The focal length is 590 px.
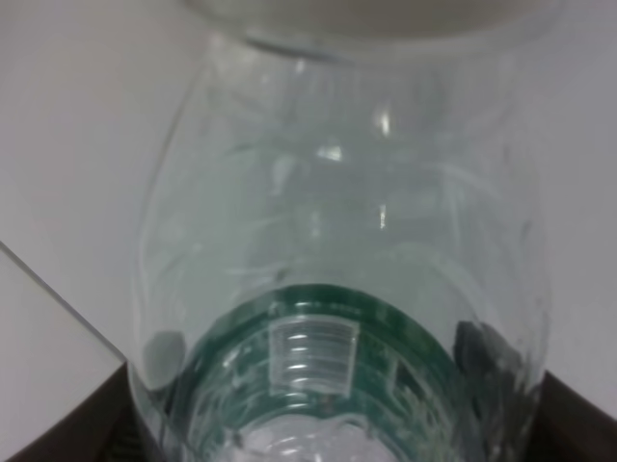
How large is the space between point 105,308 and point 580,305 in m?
0.221

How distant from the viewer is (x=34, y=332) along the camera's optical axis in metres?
0.316

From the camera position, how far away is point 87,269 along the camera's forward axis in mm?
294

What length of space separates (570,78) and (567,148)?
2.7 cm

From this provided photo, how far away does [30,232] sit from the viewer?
289 millimetres

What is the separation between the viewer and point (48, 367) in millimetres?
318

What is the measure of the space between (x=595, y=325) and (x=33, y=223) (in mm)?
258

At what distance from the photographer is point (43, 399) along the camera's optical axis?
0.324 metres

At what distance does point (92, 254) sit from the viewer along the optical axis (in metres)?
0.291

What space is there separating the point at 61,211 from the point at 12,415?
13.5 cm

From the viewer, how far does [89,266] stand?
0.293 metres

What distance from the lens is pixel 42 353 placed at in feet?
1.041

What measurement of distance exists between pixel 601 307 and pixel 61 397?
10.65 inches

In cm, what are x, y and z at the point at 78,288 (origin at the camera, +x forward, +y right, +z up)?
(29.8, -11.7, -2.9)

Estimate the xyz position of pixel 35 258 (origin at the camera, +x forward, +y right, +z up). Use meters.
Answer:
(0.297, -0.138, -0.013)

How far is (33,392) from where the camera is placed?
32.5cm

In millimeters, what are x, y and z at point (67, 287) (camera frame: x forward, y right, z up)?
(300, -123, -28)
